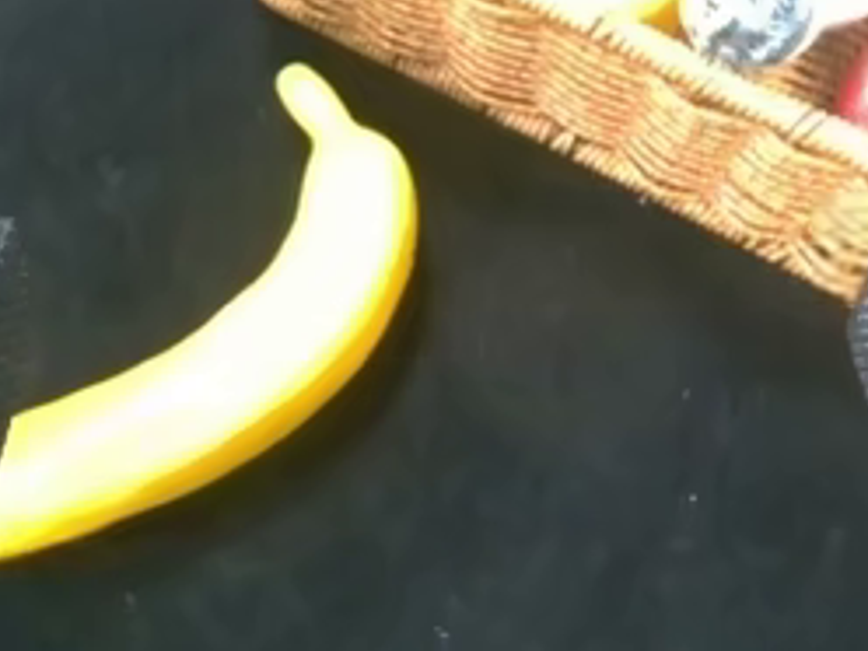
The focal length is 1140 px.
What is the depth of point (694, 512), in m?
0.30
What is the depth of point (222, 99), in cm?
35.7
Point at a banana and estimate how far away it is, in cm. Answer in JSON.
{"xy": [243, 355], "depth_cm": 29.5}
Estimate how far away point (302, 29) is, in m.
0.36
